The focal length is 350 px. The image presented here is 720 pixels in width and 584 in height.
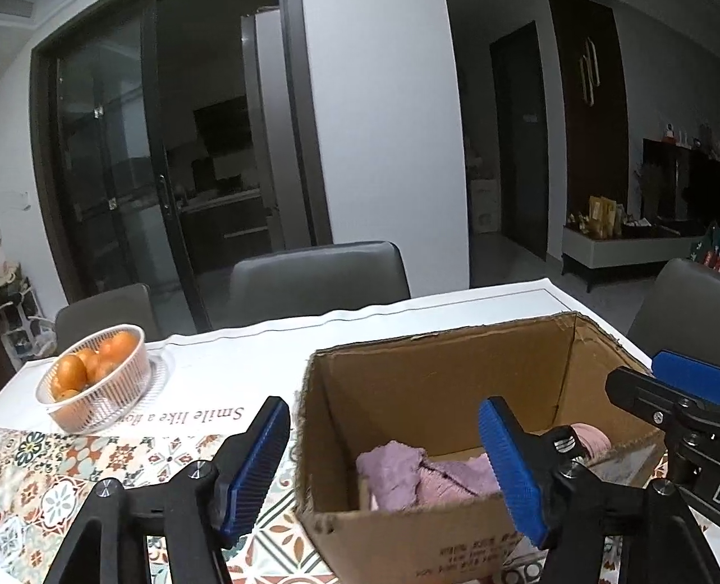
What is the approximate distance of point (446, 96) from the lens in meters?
1.204

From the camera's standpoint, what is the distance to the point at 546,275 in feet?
7.731

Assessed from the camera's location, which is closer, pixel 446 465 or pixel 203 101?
pixel 446 465

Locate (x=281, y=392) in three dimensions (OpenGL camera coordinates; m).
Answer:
(-0.108, -0.136, -0.451)

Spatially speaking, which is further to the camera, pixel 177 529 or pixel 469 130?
pixel 469 130

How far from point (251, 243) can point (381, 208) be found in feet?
7.139

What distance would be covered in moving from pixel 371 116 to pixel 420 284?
753mm

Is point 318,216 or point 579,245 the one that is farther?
point 579,245

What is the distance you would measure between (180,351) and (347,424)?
17.89 inches

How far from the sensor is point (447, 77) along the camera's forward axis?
117.2 cm

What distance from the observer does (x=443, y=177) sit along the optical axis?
1.342 meters

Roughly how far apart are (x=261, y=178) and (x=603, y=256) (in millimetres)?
2124

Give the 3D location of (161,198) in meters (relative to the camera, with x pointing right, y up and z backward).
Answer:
(-0.922, 0.444, -1.370)

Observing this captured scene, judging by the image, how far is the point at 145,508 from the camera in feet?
0.200

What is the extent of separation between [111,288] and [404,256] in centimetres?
157.1

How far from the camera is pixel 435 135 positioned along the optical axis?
1.271 m

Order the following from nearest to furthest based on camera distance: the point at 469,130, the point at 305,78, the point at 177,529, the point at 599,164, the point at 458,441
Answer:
1. the point at 177,529
2. the point at 458,441
3. the point at 305,78
4. the point at 599,164
5. the point at 469,130

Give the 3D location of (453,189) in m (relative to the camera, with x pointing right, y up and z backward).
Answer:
(0.381, 0.433, -1.360)

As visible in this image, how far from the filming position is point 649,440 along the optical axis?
125 millimetres

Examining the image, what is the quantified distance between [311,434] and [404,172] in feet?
4.196

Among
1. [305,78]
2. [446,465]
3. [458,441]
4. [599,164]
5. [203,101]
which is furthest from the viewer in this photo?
[203,101]

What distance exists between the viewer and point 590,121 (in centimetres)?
186.8

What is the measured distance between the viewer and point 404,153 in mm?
1295
